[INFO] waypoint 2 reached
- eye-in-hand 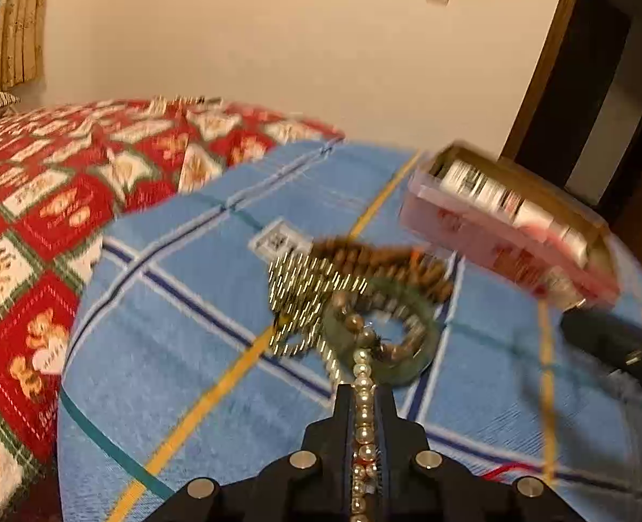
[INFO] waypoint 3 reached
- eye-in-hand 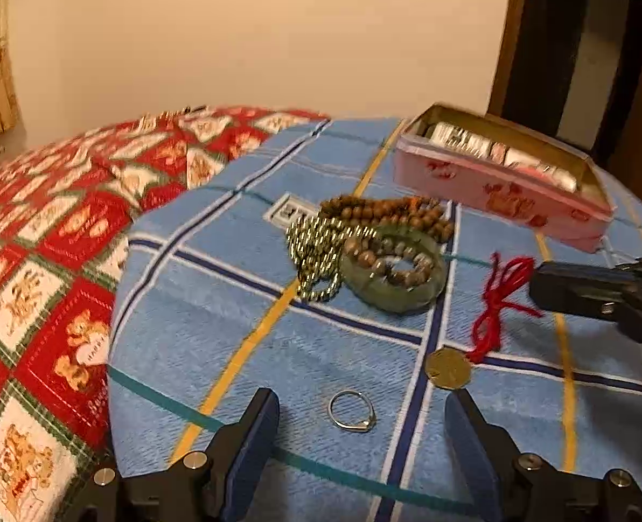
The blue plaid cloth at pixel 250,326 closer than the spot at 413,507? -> no
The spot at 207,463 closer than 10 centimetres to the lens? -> yes
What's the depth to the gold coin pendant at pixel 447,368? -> 14.0 centimetres
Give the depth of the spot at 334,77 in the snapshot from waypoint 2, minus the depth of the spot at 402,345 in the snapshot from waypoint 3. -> 107.7 centimetres
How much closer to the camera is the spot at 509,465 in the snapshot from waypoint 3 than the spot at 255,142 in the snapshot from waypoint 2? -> 31.7 centimetres
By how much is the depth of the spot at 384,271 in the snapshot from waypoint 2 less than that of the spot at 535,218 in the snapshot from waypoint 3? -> 4.2 centimetres
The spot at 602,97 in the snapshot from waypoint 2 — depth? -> 176.1 centimetres
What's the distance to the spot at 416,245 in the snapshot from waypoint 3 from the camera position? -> 19.8 centimetres
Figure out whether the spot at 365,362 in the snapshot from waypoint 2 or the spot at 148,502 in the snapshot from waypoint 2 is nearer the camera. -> the spot at 148,502 in the snapshot from waypoint 2
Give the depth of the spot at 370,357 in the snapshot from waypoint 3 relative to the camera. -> 14.6 centimetres
